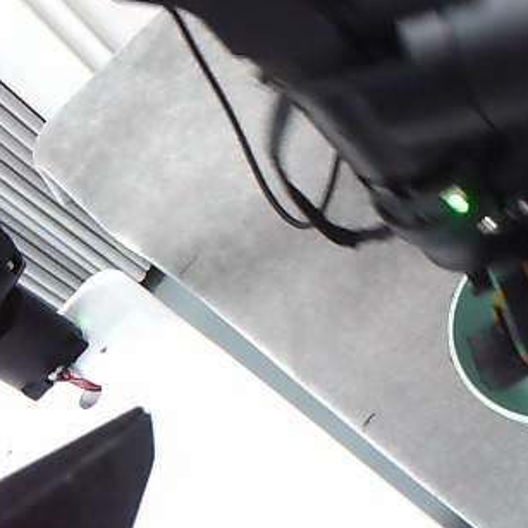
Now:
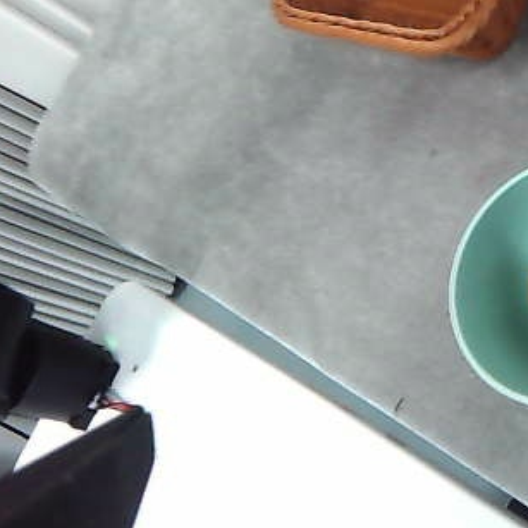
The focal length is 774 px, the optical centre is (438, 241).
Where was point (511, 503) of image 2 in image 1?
[463, 527]
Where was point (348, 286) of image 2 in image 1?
[338, 305]
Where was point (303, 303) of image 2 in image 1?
[290, 314]
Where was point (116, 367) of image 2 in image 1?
[84, 345]
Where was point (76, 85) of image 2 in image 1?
[99, 85]
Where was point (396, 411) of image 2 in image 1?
[364, 426]
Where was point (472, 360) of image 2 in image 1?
[460, 374]
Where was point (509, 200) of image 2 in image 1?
hidden
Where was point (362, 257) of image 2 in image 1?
[357, 281]
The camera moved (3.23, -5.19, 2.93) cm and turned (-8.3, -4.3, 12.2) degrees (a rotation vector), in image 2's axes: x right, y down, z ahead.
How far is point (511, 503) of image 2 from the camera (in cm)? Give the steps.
Same point in image 1: (463, 527)
Lens distortion: small
Corrected for the turn = (463, 527) rotated by (8.3, 4.3, -12.2) degrees = (565, 390)
Shift in y = 390 - 503 = -113 px
Pixels from centre = 390 - 241 = 149 px
Depth = (focal length * move down - pixels from centre * move ahead) / shift = (774 * (-5.19) - 149 * 2.93) / (-113) = (-4017.06 - 436.57) / (-113) = -4453.63 / (-113) = 39.4 cm
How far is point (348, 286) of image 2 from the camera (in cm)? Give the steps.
Same point in image 1: (338, 305)
Lens distortion: small
Corrected for the turn = (338, 305) rotated by (8.3, 4.3, -12.2) degrees = (400, 207)
Shift in y = 207 - 286 = -79 px
Pixels from centre = 207 - 241 = -34 px
Depth = (focal length * move down - pixels from centre * move ahead) / shift = (774 * (-5.19) - (-34) * 2.93) / (-79) = (-4017.06 - (-99.62)) / (-79) = -3917.44 / (-79) = 49.6 cm
